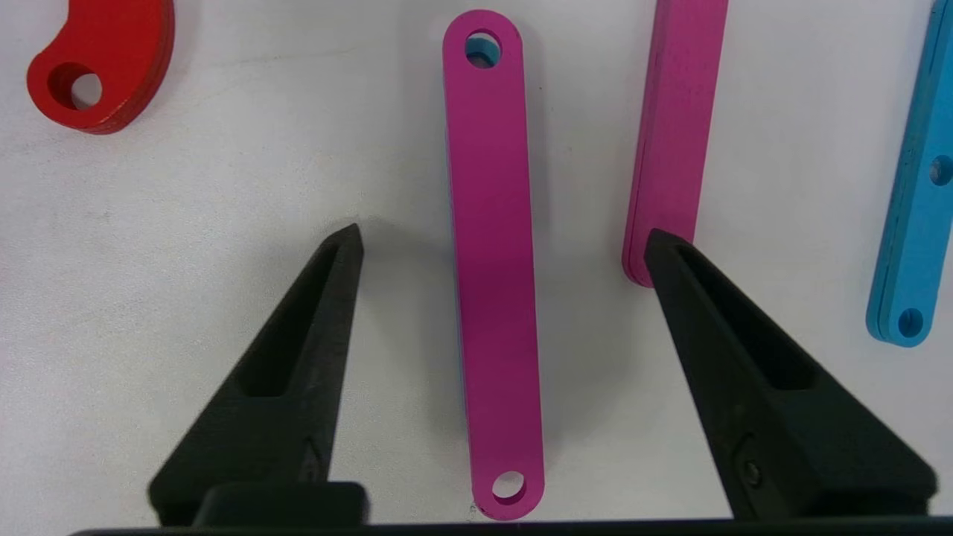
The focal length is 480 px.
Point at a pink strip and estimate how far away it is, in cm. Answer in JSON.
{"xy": [488, 155], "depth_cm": 11.9}
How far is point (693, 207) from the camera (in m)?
0.14
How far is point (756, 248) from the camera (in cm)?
15.1
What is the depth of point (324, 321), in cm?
8.8
